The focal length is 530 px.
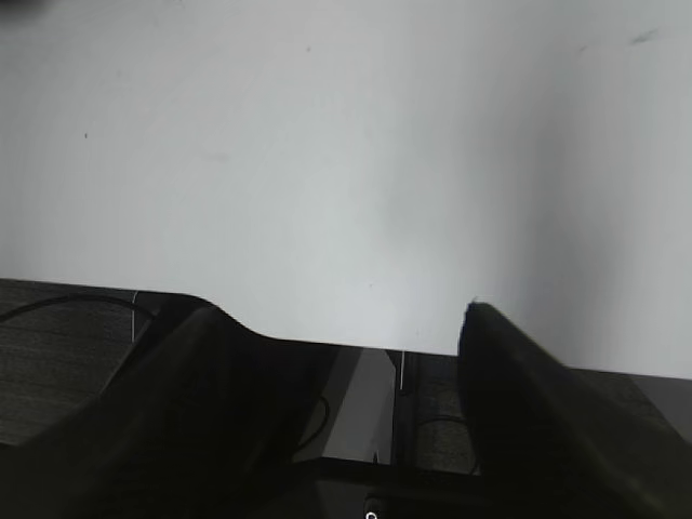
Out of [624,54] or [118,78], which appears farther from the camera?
[118,78]

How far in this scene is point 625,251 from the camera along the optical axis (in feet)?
0.975

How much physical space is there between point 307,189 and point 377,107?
6.6 centimetres

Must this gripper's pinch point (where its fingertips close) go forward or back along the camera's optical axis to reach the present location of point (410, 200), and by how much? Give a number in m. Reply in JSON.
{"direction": "forward", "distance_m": 0.195}

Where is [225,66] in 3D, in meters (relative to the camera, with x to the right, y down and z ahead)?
(-0.074, -0.105, 0.321)

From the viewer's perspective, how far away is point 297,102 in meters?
0.317

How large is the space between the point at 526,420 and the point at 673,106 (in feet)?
0.838

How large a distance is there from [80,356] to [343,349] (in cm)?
111.4

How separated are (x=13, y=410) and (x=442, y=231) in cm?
143.0

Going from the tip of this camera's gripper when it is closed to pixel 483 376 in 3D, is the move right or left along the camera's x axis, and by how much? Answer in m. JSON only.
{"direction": "right", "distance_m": 0.028}

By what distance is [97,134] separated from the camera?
350 mm

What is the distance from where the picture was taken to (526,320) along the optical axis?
1.042 feet

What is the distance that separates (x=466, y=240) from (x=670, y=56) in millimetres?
139

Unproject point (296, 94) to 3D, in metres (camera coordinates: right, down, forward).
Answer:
(-0.031, -0.086, 0.316)

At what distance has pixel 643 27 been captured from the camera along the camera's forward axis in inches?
10.65

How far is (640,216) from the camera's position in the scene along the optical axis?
11.48 inches

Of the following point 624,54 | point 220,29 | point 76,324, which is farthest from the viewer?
point 76,324

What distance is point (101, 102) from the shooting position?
13.56 inches

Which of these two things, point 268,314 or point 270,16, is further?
point 268,314

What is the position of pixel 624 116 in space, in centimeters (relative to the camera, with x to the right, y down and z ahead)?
(14.5, -6.5, 28.2)

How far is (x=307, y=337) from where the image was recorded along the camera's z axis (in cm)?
35.0

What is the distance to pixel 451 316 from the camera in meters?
0.326

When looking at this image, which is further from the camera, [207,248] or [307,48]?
[207,248]

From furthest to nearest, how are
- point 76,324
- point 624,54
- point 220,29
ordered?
1. point 76,324
2. point 220,29
3. point 624,54

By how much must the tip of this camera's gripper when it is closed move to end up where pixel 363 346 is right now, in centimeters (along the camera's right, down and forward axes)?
(1.1, 4.4, 22.2)

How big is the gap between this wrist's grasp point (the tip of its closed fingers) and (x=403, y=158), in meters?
0.206

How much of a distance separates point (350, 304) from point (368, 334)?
2.3 cm
